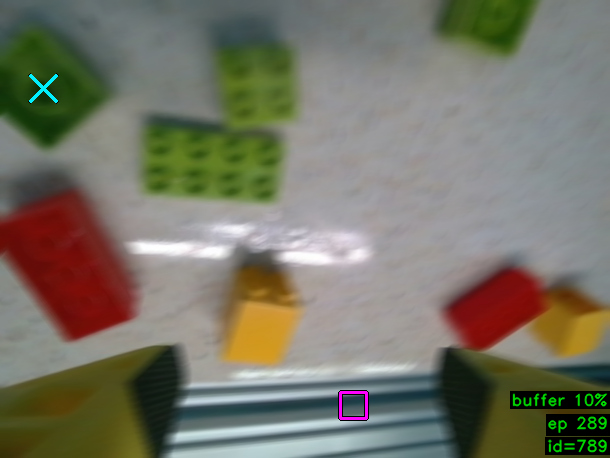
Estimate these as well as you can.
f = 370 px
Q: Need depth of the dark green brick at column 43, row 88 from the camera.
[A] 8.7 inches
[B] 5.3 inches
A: [B]
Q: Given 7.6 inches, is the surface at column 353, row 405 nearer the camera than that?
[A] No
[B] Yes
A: [A]
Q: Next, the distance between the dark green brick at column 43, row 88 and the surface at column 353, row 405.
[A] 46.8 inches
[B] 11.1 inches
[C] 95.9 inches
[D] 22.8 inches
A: [B]
